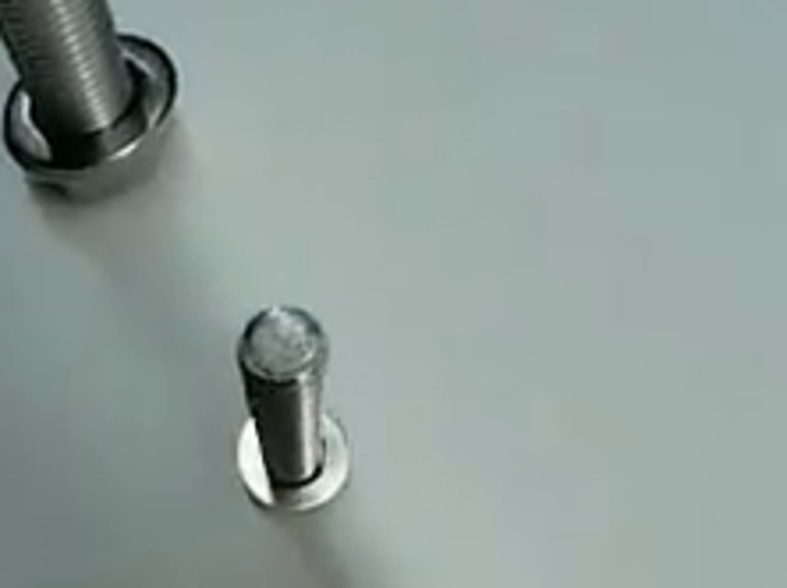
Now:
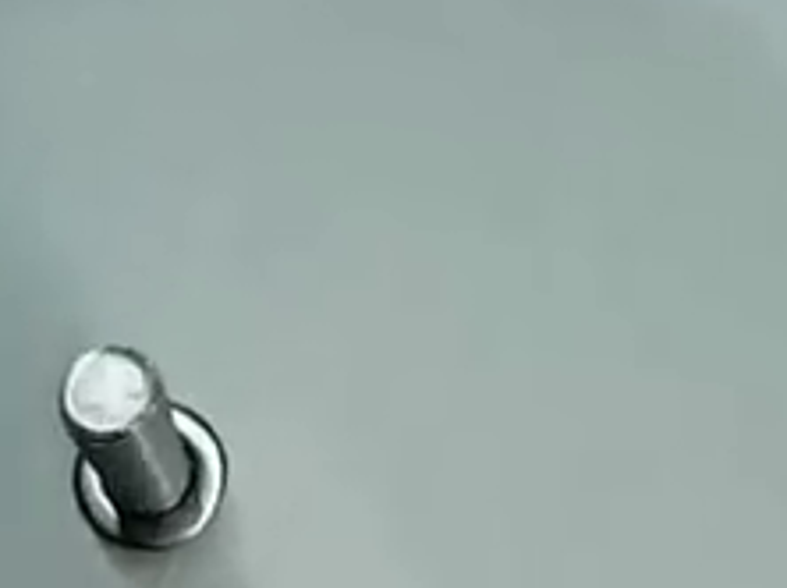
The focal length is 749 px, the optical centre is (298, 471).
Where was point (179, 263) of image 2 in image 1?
out of view
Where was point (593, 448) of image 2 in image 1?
[642, 149]
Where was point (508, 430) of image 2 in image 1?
[541, 118]
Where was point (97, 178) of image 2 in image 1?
out of view
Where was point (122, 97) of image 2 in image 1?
out of view
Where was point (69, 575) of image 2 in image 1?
[16, 256]
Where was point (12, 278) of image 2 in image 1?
out of view
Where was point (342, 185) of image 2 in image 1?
out of view
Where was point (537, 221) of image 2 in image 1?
out of view
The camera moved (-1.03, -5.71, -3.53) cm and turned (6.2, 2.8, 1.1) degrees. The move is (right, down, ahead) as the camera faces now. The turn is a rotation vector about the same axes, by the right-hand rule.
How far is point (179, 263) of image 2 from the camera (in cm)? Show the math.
In image 1: out of view, so can't triangulate
Depth ≈ 21.6 cm
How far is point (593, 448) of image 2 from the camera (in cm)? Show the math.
In image 1: (642, 149)
Lens distortion: too large to triangulate
Depth ≈ 20.6 cm
